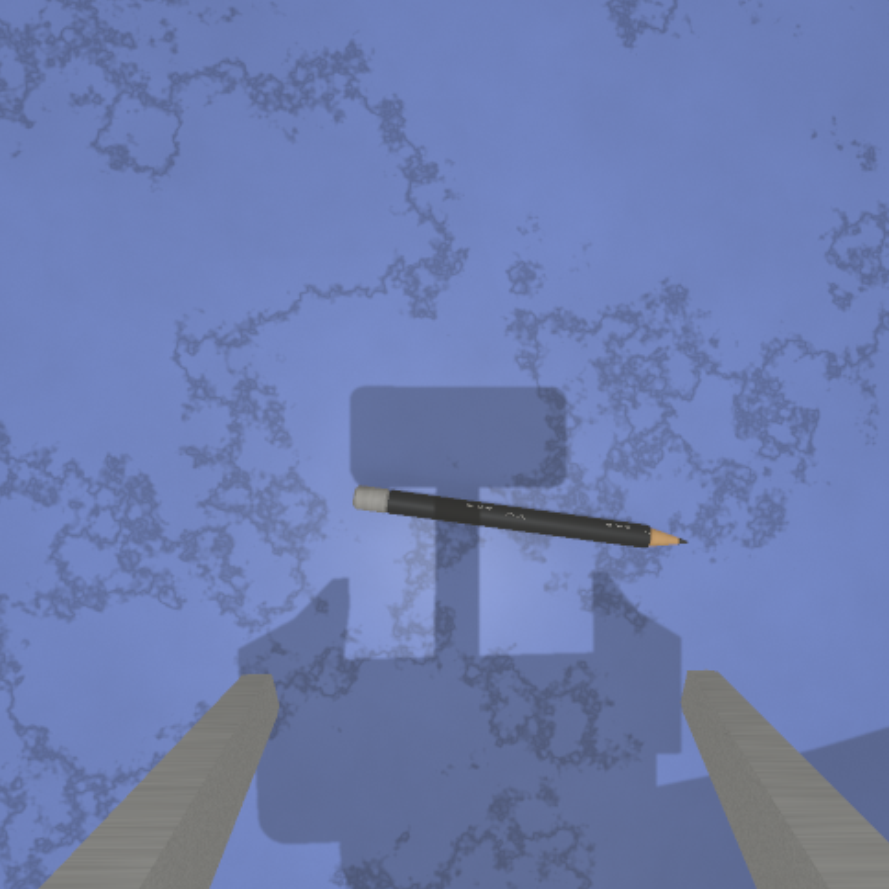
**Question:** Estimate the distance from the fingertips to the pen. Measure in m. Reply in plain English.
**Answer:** Distance from the claw tips to the pen is estimated at 0.080m.

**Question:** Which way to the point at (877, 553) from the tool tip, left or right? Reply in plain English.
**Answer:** To center on the point at (877, 553), the arm must translate right.

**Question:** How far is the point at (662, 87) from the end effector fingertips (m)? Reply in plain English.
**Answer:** The gap from the gripper tips to the point at (662, 87) is around 0.228m.

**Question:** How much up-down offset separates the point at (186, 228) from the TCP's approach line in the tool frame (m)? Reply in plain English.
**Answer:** The gripper's vertical error to the point at (186, 228), expressed in its own frame, is 0.094m up.

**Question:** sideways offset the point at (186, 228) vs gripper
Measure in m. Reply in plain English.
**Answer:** The horizontal offset in the image from the tool tip to the point at (186, 228) is 0.107m to the left.

